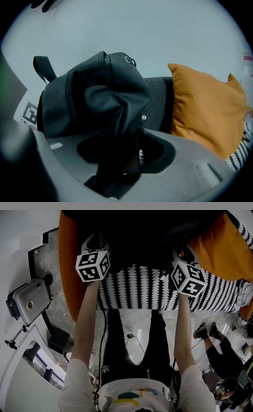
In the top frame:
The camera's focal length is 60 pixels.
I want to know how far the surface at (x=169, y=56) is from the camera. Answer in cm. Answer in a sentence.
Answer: The distance from the camera to the surface at (x=169, y=56) is 24.5 cm.
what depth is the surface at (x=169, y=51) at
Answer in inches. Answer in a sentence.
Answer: The camera is separated from the surface at (x=169, y=51) by 9.4 in.
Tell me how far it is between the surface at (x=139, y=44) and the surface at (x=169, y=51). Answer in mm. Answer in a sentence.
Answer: A string stretched from the surface at (x=139, y=44) to the surface at (x=169, y=51) would measure 174 mm.
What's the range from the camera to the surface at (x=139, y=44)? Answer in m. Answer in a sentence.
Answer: The distance between the lens and the surface at (x=139, y=44) is 0.249 m.
